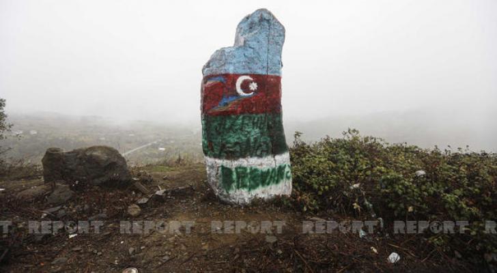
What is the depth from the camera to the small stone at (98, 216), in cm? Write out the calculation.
Opposite edges: (88, 218), (107, 216)
True size across the line of sight ≈ 26.0 cm
Size in the image = √((107 - 88)² + (218 - 216)²) = 19 px
Focal length ≈ 220 px
Depth = focal length × true size / size in the image = 220 × 26.0 / 19 = 301.1 cm
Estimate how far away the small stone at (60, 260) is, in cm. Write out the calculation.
Opposite edges: (52, 261), (67, 259)
True size across the line of sight ≈ 15.6 cm
Size in the image = √((67 - 52)² + (261 - 259)²) = 15 px
Depth = focal length × true size / size in the image = 220 × 15.6 / 15 = 228.8 cm
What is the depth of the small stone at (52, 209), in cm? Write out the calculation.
Opposite edges: (43, 213), (62, 206)
True size across the line of sight ≈ 29.3 cm
Size in the image = √((62 - 43)² + (213 - 206)²) = 20 px
Depth = focal length × true size / size in the image = 220 × 29.3 / 20 = 322.3 cm
